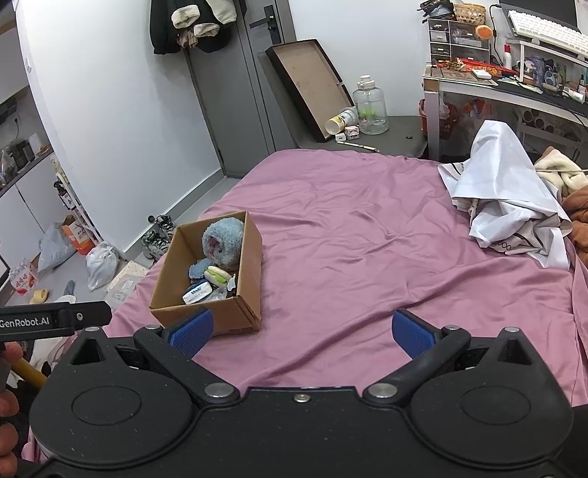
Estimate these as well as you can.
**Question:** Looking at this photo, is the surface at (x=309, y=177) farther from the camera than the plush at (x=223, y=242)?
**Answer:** Yes

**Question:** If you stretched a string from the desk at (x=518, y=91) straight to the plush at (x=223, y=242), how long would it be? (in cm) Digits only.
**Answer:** 79.3

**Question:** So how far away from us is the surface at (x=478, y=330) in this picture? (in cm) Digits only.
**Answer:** 31.7

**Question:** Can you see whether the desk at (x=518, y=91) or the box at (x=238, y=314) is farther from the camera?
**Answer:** desk

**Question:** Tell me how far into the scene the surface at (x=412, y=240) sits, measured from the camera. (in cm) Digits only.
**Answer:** 46.3

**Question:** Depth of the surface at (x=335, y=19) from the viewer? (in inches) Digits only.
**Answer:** 35.8

